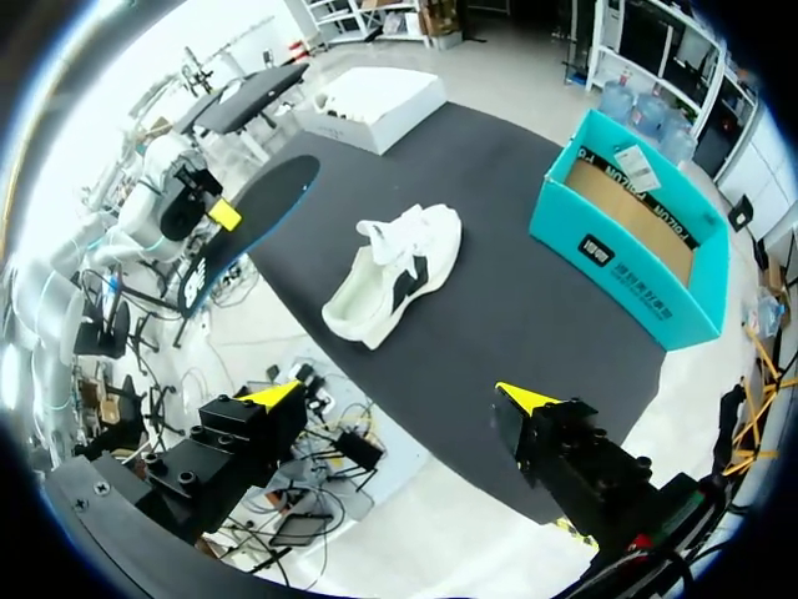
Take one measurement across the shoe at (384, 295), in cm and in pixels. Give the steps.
Physical size ~ 24.0 cm
Edge pixels: (364, 344), (420, 208)
Size in the image = sqrt((420 - 364)**2 + (344 - 208)**2) = 147 px
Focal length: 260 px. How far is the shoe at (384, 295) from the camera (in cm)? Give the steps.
Depth = focal length * physical size / size in the image = 260 * 24.0 / 147 = 42.4 cm
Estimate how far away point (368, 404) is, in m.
1.065
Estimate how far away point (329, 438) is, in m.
1.026
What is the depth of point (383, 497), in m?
0.911
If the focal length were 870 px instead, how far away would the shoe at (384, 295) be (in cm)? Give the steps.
Depth = focal length * physical size / size in the image = 870 * 24.0 / 147 = 142.0 cm
